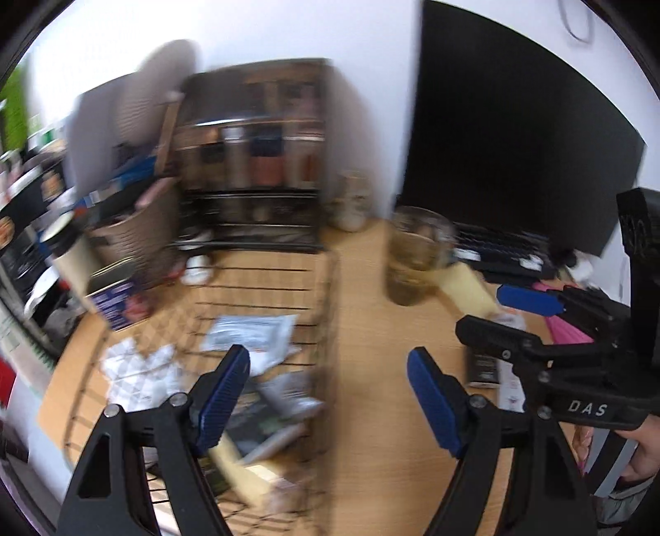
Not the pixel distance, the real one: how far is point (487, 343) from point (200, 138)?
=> approx. 41.2 centimeters
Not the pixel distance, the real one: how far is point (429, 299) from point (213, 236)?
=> approx. 37.1 centimeters
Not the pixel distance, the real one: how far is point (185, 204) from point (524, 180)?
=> approx. 53.0 centimeters
